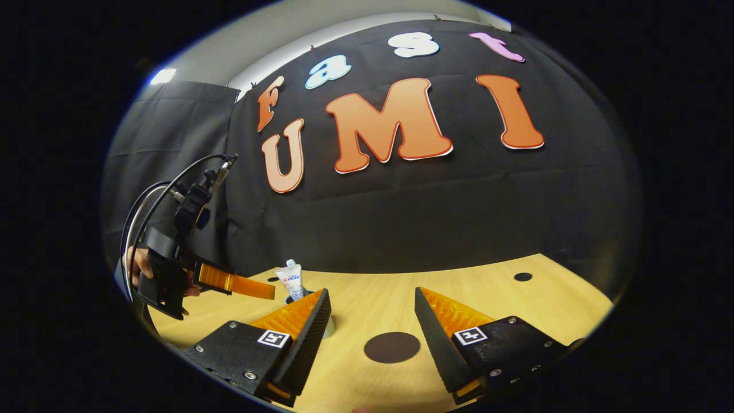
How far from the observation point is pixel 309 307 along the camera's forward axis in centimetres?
11.0

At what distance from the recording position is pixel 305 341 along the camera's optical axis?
0.071m

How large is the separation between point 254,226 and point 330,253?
1.615 feet

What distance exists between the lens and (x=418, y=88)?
416 mm

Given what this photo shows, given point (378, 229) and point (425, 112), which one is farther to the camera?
point (378, 229)

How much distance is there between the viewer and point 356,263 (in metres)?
0.611

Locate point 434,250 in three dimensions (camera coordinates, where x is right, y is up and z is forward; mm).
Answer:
(188, -127, 502)

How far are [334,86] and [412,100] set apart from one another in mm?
323

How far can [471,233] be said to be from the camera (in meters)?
0.451

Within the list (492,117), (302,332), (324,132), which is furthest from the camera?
(324,132)

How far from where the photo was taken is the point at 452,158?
1.427ft

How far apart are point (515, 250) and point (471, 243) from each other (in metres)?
0.156

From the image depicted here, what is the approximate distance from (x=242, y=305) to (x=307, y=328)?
0.481m

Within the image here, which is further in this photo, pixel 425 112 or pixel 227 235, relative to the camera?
pixel 227 235

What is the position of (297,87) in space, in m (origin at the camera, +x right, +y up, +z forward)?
(-0.328, 0.647, 0.600)

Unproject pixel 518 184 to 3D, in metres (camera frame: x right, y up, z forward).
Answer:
(0.399, 0.084, 0.369)

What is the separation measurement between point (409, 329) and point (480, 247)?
1.090 ft

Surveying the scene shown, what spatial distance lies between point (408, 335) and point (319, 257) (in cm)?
51.4

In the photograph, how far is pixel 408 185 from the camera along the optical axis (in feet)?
1.648

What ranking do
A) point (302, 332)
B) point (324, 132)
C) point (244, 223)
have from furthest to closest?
point (244, 223) → point (324, 132) → point (302, 332)

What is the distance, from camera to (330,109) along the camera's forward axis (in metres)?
0.548

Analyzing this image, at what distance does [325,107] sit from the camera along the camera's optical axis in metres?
0.558

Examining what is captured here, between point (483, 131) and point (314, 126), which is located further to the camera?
point (314, 126)
